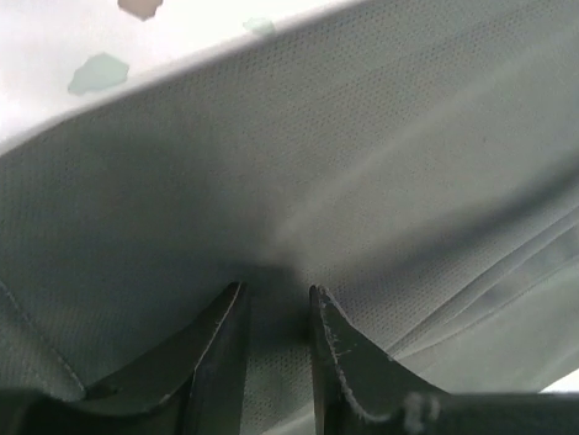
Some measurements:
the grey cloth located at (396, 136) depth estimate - 151 millimeters
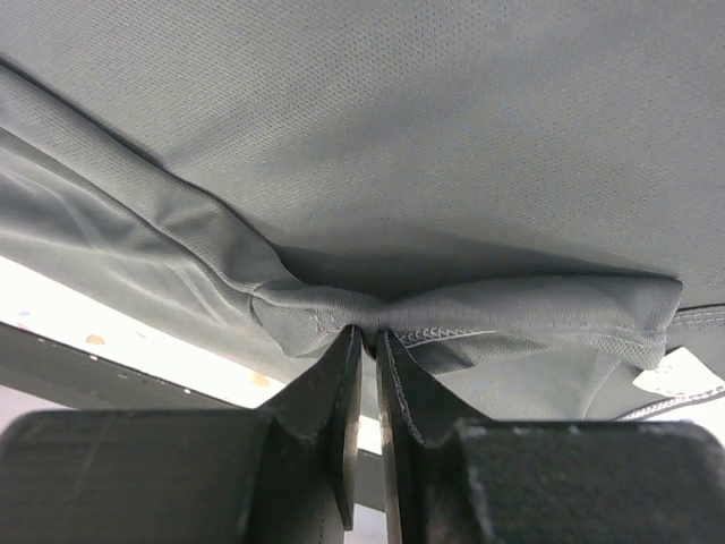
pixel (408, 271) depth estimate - 181 millimeters
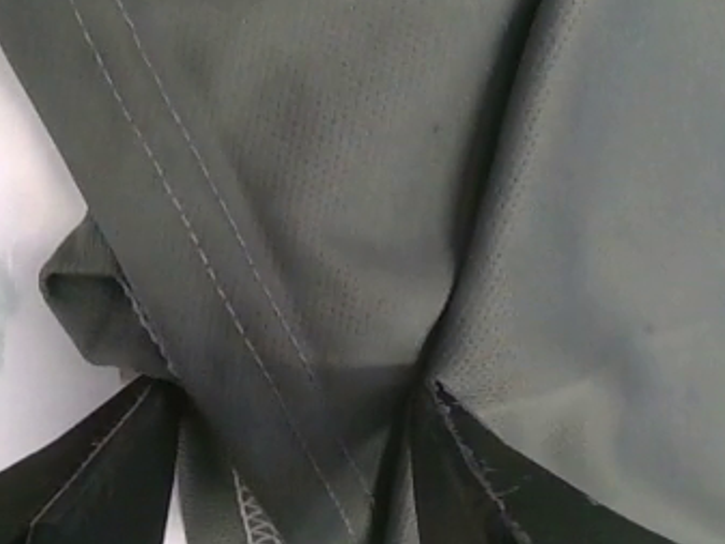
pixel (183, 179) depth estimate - 144 millimeters
